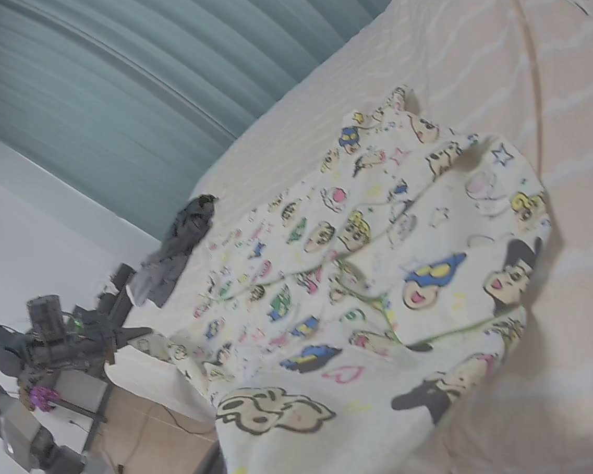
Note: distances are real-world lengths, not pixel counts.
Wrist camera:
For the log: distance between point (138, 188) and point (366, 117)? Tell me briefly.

Somewhere around 2385 millimeters.

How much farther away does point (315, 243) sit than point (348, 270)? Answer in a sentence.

The gap is 85 millimeters.

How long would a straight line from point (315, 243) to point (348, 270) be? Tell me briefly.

94 millimeters or so.

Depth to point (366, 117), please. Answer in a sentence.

It's roughly 476 millimeters from the lens.

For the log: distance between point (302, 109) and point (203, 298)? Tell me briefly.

Around 728 millimeters, point to point.

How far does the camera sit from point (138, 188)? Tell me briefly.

Depth: 2264 millimeters.

